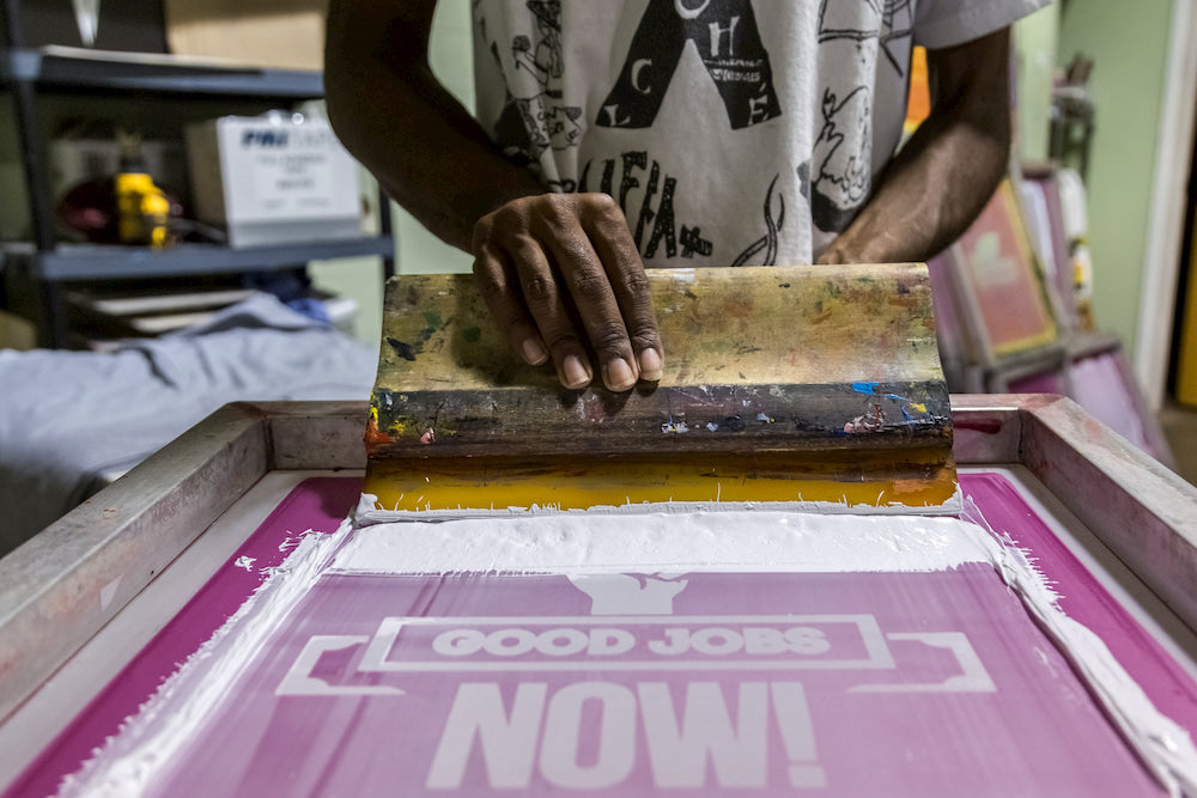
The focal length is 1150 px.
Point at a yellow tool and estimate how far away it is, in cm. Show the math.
Position in the image: (685, 432)
Edge pixels: (374, 413), (943, 384)
Span in pixels = sqrt((943 - 374)^2 + (413 - 384)^2) = 570 px
True span ≈ 35.9 cm
Depth = focal length * true span / span in pixels = 1150 * 35.9 / 570 = 72.4 cm
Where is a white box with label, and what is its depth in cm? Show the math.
Position in the image: (273, 180)
Edge pixels: (187, 157), (360, 202)
Span in pixels = sqrt((360 - 187)^2 + (202 - 157)^2) = 179 px
True span ≈ 28.5 cm
Depth = focal length * true span / span in pixels = 1150 * 28.5 / 179 = 183.1 cm
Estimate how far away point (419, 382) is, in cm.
72.8
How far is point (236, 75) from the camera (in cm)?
180.7
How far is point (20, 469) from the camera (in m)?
1.22
